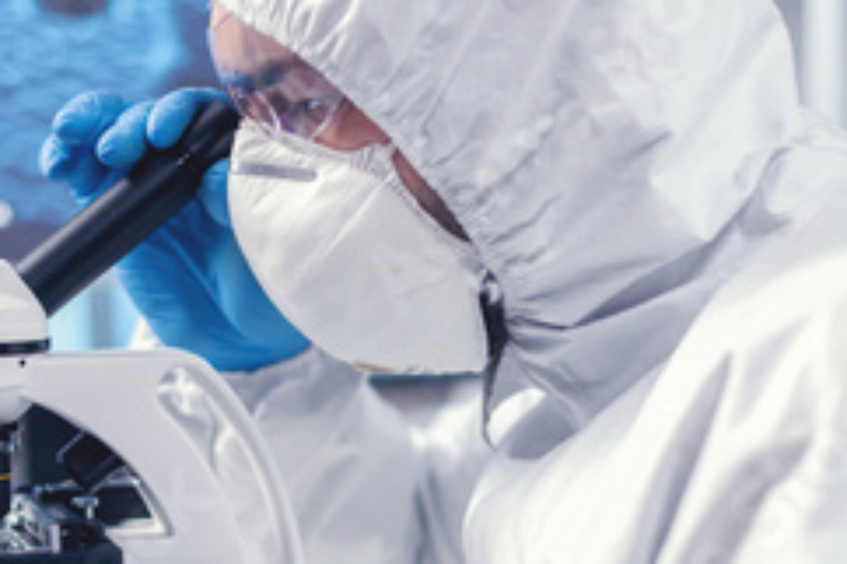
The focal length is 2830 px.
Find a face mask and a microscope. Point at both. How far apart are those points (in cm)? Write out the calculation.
Face mask: at (355, 257), depth ≈ 120.1 cm
Microscope: at (99, 495), depth ≈ 123.2 cm
Difference in the image plane ≈ 15.1 cm
Depth difference = 123.2 - 120.1 = 3.1 cm
Total distance = √(difference in the image plane² + depth difference²) = √(15.1² + 3.1²) = 15.4 cm
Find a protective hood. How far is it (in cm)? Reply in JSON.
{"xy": [526, 5], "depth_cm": 112.5}
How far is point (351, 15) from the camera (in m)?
1.14
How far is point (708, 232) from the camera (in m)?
1.14
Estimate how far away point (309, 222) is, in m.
1.21
